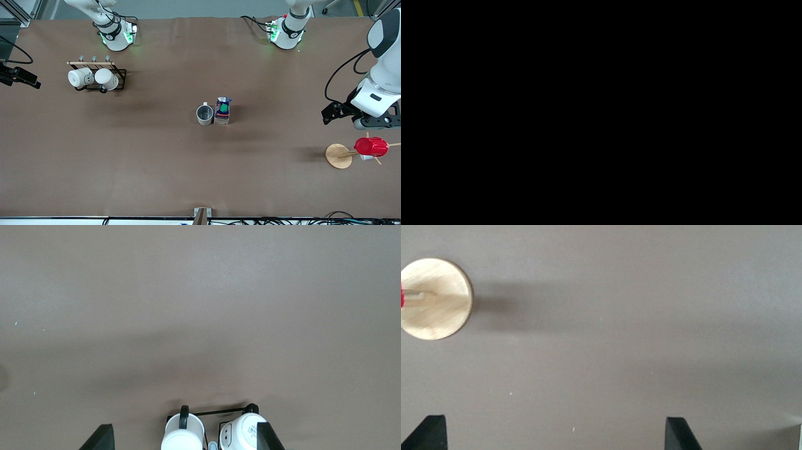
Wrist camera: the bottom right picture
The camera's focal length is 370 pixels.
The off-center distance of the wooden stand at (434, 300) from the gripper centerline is 8.2 inches to the left.
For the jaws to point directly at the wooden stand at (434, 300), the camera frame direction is up.
